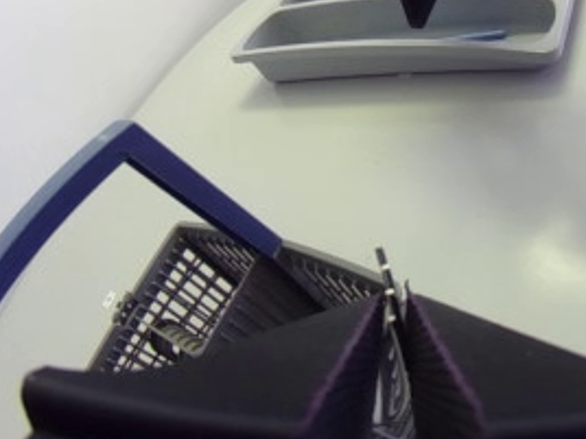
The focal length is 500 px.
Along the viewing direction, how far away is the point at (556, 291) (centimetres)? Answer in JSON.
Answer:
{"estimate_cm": 25.0}
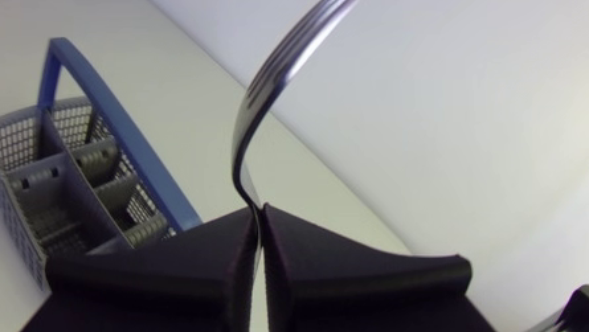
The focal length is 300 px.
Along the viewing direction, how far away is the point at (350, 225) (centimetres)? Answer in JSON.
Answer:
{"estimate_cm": 65.8}
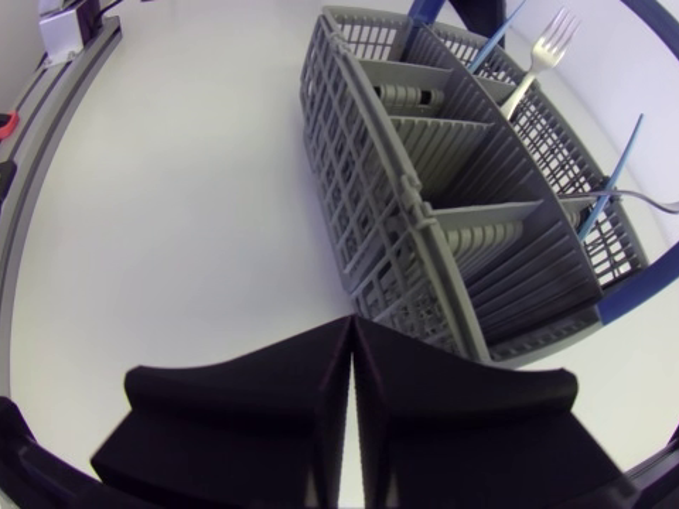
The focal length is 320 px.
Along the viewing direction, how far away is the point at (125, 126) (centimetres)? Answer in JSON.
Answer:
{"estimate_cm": 23.4}
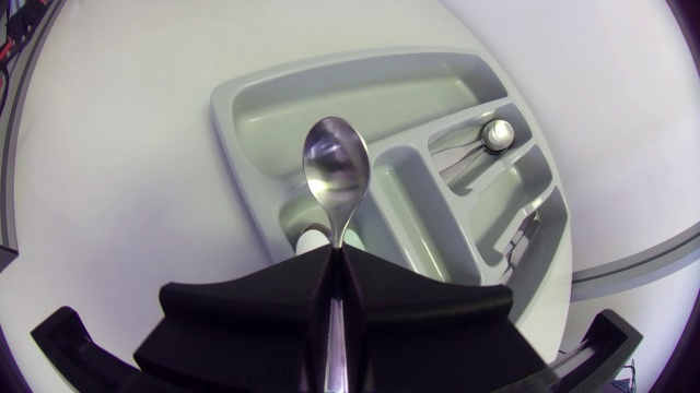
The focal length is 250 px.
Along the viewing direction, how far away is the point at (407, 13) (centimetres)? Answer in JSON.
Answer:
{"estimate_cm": 37.0}
